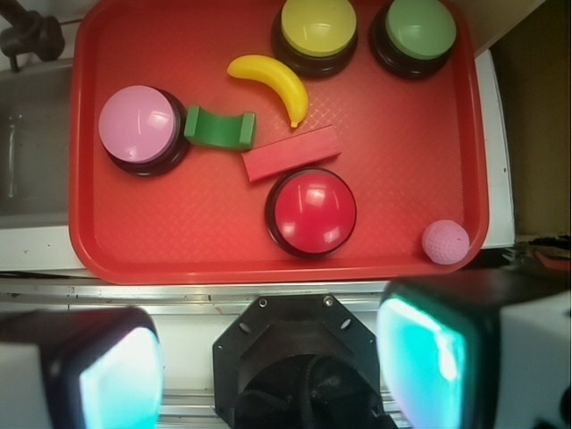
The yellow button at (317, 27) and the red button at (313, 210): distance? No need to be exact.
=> About 17 cm.
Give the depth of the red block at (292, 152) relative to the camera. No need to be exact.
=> About 27 cm.
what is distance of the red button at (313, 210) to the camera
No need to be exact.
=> About 26 cm.
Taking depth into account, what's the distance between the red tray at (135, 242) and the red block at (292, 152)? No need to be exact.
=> About 17 cm.
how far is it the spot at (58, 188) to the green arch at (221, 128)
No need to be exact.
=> About 18 cm.
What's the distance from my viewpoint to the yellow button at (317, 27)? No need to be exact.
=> About 26 cm.
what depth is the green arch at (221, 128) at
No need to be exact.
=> About 28 cm.
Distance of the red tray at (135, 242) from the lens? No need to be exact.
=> About 28 cm.
